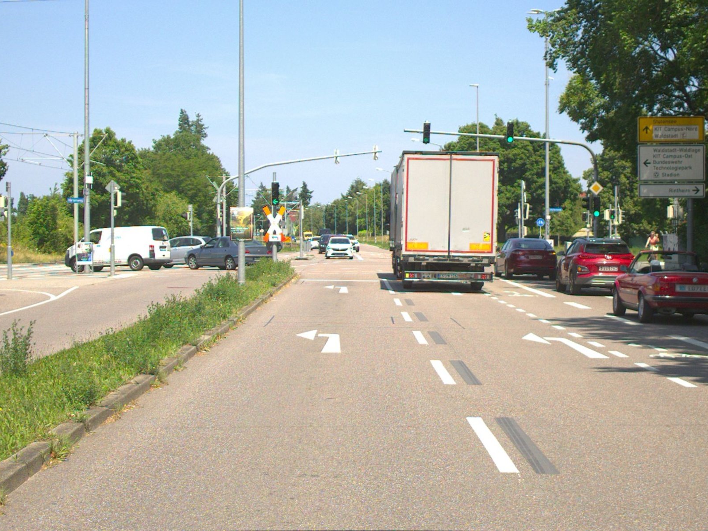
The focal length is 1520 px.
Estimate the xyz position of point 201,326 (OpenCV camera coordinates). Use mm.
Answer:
(-1973, 788, 19595)

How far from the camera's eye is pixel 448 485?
9.37 meters

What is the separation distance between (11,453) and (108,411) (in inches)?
101

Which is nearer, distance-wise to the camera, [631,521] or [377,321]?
[631,521]

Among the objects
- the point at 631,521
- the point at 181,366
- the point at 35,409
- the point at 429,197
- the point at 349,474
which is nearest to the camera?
the point at 631,521

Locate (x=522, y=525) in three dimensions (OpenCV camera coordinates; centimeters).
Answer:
(91, 139, 815)

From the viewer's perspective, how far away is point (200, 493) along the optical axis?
8973mm

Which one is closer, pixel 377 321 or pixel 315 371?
pixel 315 371

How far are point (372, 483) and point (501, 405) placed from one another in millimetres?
4794

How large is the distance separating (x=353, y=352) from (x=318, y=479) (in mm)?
10499

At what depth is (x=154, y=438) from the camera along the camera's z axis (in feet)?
37.2

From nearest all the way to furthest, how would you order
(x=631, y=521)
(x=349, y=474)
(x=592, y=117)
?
(x=631, y=521) < (x=349, y=474) < (x=592, y=117)

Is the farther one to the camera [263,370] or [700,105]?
[700,105]

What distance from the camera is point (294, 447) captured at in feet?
36.0

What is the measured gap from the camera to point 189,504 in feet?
28.2

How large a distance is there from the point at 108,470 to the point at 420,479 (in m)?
2.04

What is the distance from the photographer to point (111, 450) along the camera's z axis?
10717 millimetres

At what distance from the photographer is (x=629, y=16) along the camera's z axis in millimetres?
44263

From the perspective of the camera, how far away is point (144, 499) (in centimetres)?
877

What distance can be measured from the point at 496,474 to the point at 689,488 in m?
1.25

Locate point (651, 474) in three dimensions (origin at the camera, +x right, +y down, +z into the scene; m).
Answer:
(1.95, 1.36, 9.98)

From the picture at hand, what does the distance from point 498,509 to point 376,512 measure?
705 mm

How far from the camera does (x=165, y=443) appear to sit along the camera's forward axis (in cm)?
1110
